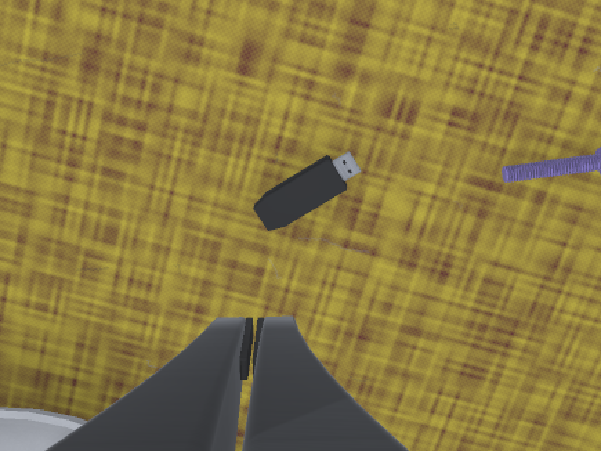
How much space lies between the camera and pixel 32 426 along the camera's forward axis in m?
0.24

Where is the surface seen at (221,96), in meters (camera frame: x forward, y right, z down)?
(0.203, -0.027, -0.044)

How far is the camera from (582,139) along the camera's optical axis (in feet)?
0.67

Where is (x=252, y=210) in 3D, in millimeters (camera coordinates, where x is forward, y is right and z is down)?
(216, -17, -5)

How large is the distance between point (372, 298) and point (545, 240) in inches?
2.62

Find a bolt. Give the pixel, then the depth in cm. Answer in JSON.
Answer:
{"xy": [571, 165], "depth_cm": 20.0}

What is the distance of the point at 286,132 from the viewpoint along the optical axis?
0.677ft

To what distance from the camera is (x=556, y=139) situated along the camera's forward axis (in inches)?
8.04

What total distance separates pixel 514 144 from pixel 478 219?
0.096 ft

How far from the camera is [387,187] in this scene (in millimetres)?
212

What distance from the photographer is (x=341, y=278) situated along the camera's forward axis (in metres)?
0.22

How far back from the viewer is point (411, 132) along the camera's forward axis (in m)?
0.20

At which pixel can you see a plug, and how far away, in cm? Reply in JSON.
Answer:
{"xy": [306, 191], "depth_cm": 20.4}

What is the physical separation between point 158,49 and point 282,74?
0.140 feet

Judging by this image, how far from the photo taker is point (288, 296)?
0.23 m
